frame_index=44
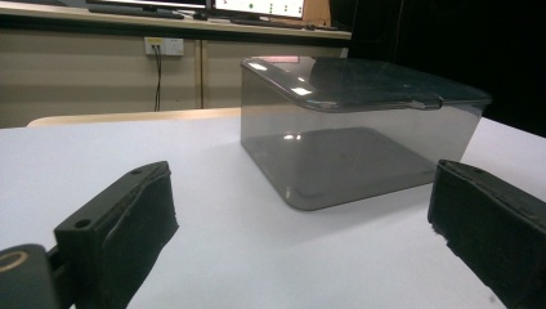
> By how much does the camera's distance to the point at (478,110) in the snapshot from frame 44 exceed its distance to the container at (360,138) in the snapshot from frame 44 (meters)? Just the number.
0.047
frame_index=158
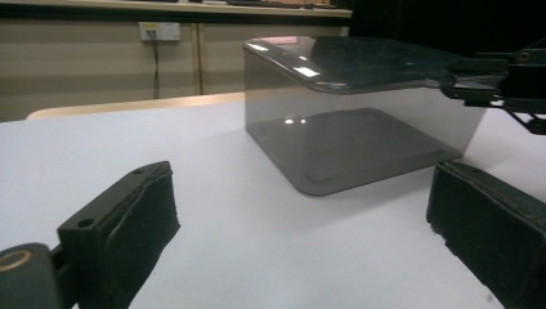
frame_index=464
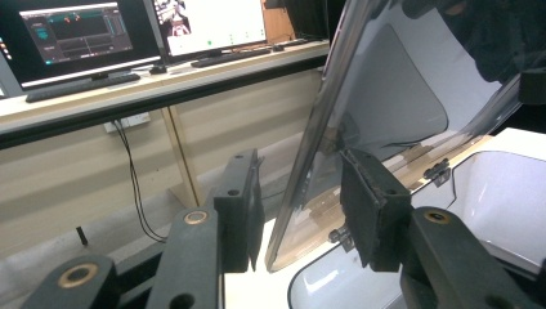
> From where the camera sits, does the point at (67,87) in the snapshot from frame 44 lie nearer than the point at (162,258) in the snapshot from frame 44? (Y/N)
N
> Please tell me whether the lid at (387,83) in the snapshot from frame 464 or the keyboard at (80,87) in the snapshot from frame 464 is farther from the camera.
keyboard
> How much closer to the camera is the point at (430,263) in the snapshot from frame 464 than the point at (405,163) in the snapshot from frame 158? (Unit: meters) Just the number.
0.217
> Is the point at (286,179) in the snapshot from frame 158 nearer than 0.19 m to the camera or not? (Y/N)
N
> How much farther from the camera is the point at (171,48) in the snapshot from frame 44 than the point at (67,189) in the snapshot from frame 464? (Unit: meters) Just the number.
0.230
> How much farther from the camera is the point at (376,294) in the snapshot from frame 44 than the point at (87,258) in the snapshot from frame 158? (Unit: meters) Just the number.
0.126
